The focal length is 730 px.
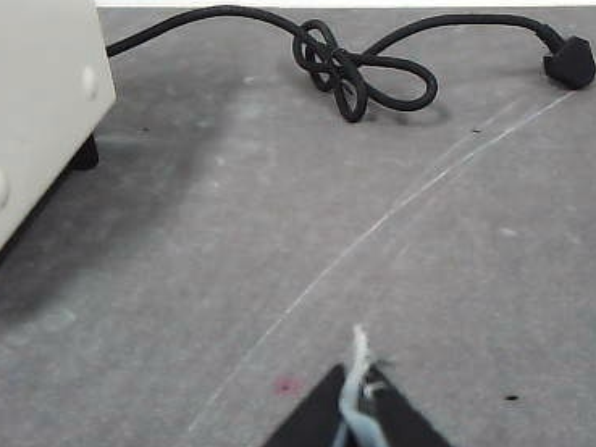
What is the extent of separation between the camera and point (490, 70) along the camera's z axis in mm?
567

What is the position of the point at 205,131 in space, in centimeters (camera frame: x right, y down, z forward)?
(-6.2, -6.2, 50.1)

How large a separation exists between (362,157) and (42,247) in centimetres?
19.2

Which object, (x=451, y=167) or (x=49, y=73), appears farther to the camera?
(x=451, y=167)

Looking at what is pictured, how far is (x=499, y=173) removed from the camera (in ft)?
1.408

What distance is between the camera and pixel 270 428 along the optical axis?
27.4 centimetres

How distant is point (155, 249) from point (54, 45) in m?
0.115

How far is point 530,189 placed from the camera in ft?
1.345

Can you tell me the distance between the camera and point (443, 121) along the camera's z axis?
0.494m

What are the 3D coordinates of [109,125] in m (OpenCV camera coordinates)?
(-0.129, -0.068, 0.516)

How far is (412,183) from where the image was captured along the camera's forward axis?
1.391 ft

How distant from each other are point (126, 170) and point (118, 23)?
0.991ft

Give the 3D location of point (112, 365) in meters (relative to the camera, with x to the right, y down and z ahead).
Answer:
(-0.077, 0.059, 0.310)

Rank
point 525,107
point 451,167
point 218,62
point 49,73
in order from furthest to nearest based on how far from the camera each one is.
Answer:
1. point 218,62
2. point 525,107
3. point 451,167
4. point 49,73

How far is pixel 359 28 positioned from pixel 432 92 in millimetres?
226

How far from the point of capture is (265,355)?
307 mm

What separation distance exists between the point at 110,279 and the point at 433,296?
15.6cm

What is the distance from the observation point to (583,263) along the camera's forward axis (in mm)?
346

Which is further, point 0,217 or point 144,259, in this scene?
point 144,259

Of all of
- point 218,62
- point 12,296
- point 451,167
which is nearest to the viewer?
point 12,296

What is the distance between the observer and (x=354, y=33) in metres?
0.659

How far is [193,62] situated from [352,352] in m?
0.379
